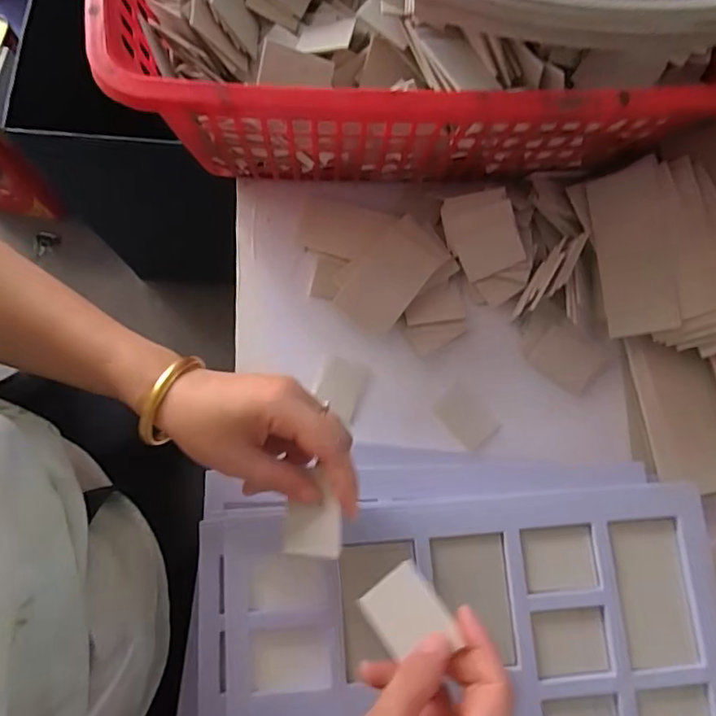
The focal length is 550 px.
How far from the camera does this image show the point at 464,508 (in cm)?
40.1

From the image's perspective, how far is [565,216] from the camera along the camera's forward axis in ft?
1.601

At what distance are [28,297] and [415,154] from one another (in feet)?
0.996

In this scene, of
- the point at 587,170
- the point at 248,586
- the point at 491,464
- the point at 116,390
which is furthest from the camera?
the point at 587,170

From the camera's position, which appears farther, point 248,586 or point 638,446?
point 638,446

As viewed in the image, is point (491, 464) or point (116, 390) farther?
point (491, 464)

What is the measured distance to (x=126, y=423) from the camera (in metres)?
0.481

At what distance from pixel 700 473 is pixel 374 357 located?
28.4 centimetres

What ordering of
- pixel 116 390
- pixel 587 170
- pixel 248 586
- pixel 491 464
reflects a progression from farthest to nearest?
pixel 587 170
pixel 491 464
pixel 248 586
pixel 116 390

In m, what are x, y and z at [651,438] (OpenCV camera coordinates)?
(0.245, 0.068, 0.459)

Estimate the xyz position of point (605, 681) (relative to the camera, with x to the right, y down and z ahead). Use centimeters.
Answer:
(17.0, 22.2, 37.7)

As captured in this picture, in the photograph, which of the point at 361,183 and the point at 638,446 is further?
the point at 361,183

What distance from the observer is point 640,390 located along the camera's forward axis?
18.31 inches

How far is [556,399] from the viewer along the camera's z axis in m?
0.473

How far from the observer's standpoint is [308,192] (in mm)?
513

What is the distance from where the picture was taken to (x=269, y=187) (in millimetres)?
508

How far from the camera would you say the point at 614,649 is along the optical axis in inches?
15.10

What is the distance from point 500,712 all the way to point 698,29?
1.411 ft

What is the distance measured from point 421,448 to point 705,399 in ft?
0.786

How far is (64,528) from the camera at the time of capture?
0.328 m

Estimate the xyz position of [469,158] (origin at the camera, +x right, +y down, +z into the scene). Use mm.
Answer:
(94, -167, 460)
